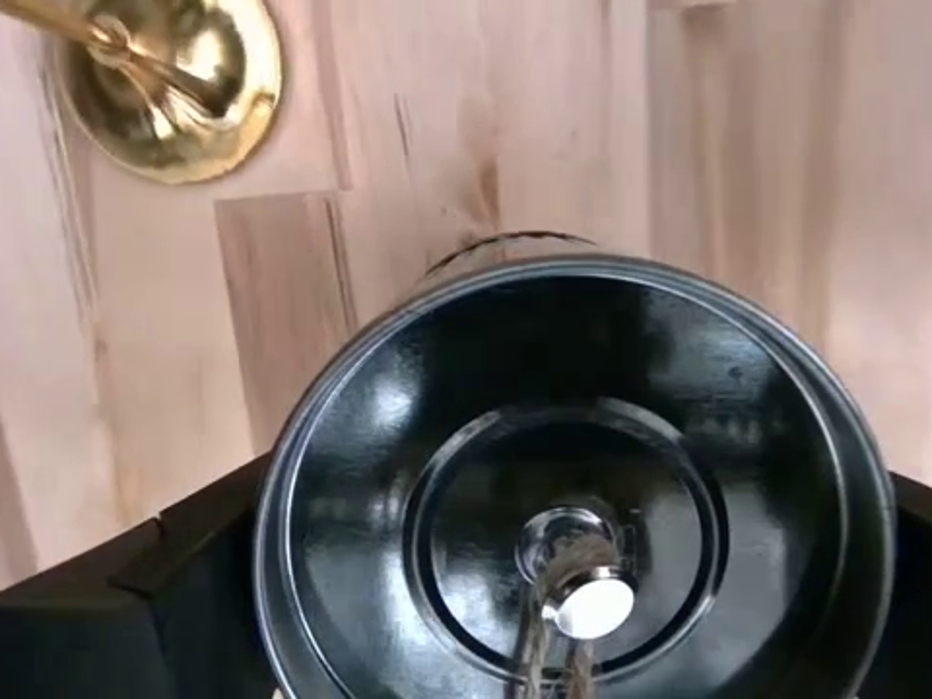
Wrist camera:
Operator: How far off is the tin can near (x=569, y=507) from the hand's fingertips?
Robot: It's 2.8 centimeters.
